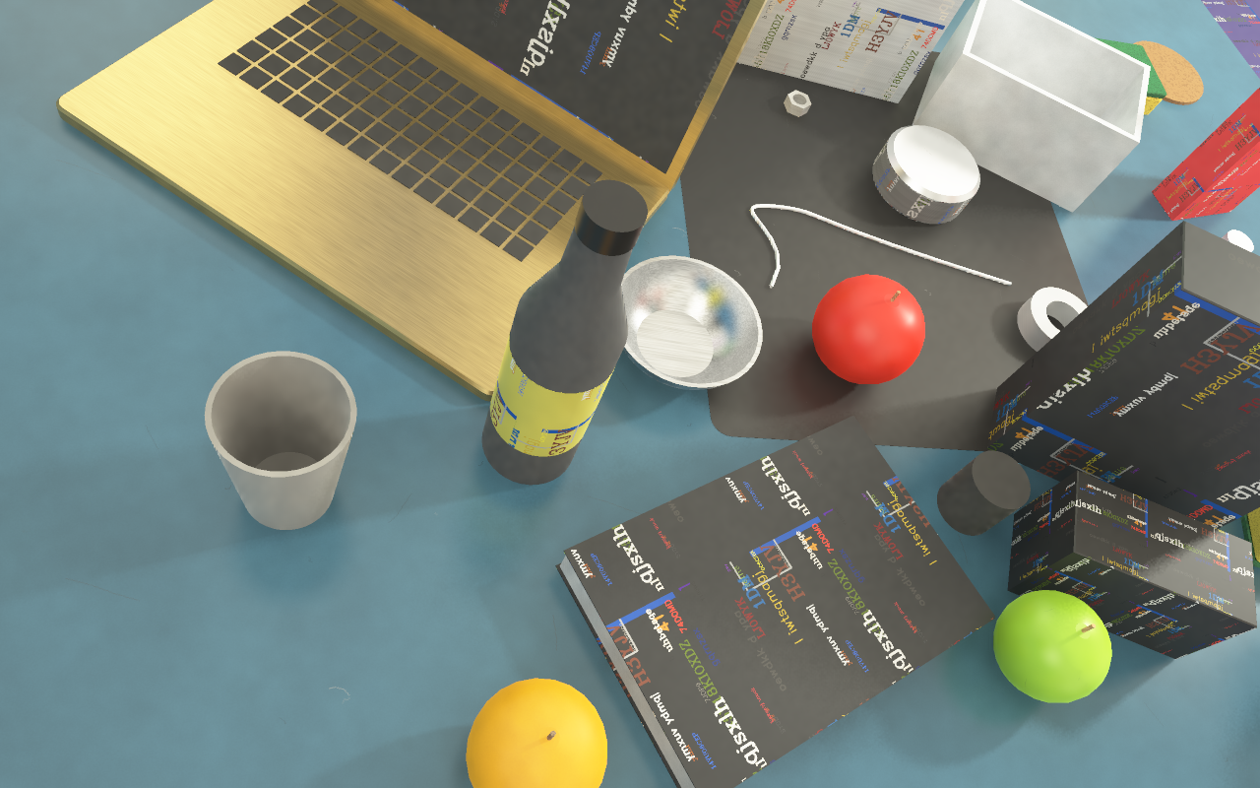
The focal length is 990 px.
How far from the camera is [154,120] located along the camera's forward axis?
0.671m

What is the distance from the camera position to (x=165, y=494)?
55.9 cm

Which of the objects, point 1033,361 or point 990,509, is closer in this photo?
point 990,509

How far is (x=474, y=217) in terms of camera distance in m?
0.698

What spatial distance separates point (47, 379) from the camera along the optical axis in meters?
0.575

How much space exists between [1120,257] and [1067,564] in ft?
1.229

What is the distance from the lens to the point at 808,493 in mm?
637

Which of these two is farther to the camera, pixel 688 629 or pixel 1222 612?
pixel 1222 612

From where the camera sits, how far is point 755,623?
58.2 cm

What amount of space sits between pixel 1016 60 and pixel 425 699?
763 millimetres

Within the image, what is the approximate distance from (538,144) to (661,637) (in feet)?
1.263

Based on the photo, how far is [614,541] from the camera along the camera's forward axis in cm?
58.6

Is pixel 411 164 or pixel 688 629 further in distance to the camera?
pixel 411 164

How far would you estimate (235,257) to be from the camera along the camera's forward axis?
64.7 cm

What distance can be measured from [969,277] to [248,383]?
568mm

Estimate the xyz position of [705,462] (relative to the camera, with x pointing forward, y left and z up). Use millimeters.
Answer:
(660, -50, -46)

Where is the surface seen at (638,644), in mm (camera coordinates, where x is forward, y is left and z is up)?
(558, -5, -141)
